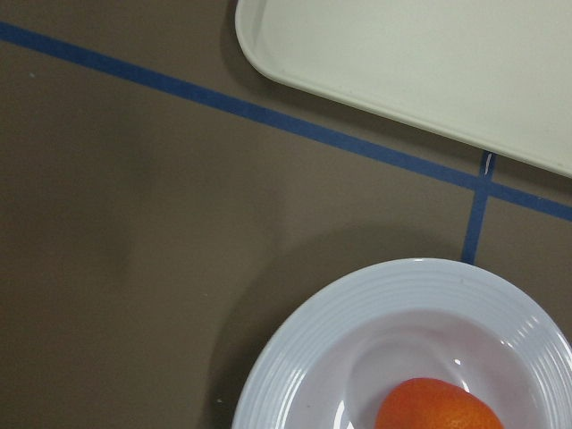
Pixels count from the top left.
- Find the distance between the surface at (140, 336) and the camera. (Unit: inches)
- 9.6 inches
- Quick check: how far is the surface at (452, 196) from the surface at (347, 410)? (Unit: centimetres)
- 15.5 centimetres
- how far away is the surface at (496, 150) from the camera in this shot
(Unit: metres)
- 0.279 metres
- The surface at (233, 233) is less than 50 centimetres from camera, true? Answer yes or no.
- yes
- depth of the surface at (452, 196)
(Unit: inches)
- 11.1 inches
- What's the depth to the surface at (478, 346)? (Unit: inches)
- 10.0 inches
